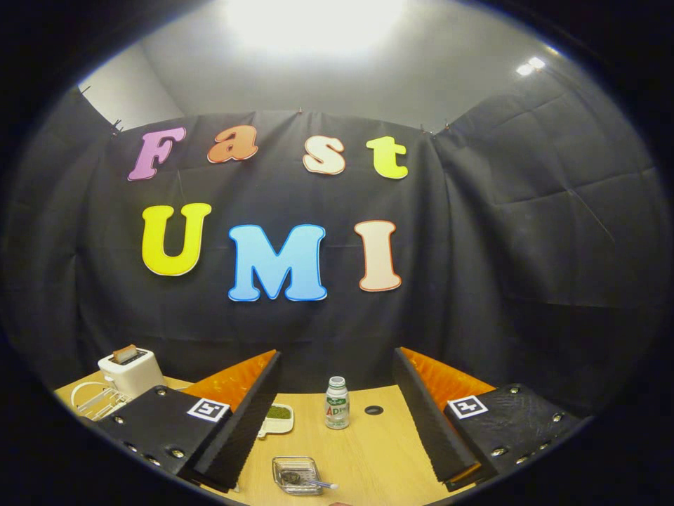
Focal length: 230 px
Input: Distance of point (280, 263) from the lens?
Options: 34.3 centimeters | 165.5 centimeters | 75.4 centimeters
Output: 75.4 centimeters
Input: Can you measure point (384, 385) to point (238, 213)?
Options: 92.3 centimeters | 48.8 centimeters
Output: 92.3 centimeters
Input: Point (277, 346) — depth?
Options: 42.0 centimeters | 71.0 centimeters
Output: 71.0 centimeters
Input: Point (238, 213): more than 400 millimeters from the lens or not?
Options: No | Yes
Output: Yes
